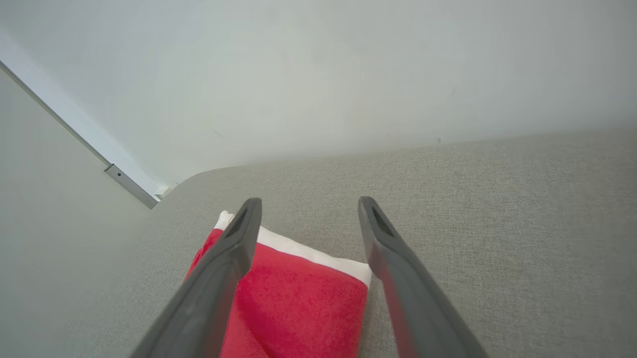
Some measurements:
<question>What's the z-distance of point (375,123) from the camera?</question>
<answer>roughly 424mm</answer>
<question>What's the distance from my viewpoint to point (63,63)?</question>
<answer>roughly 612mm</answer>
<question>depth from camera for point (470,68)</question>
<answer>roughly 320mm</answer>
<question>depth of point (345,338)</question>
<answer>roughly 148mm</answer>
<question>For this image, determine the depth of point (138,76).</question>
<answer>roughly 547mm</answer>
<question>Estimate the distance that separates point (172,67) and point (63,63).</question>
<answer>roughly 402mm</answer>
